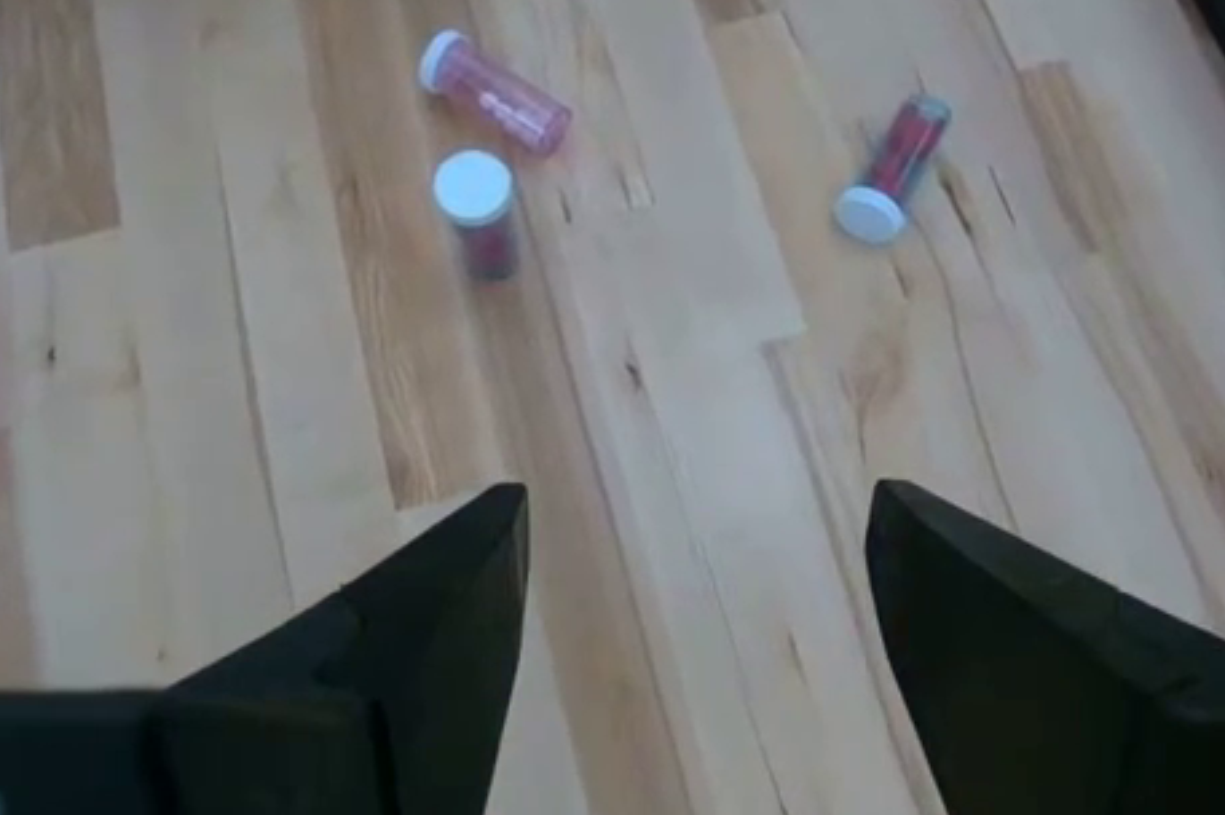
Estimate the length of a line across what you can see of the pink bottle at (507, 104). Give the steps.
True span ≈ 6.5 cm
Endpoints: (428, 51), (562, 141)
Apparent span = sqrt((562 - 428)^2 + (141 - 51)^2) = 161 px
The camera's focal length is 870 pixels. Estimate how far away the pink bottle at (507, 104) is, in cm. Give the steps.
Depth = focal length * true span / apparent span = 870 * 6.5 / 161 = 35.1 cm
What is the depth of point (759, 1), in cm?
39.4
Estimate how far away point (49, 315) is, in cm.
34.7
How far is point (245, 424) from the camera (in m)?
0.34
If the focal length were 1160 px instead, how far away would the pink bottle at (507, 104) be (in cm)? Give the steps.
Depth = focal length * true span / apparent span = 1160 * 6.5 / 161 = 46.8 cm
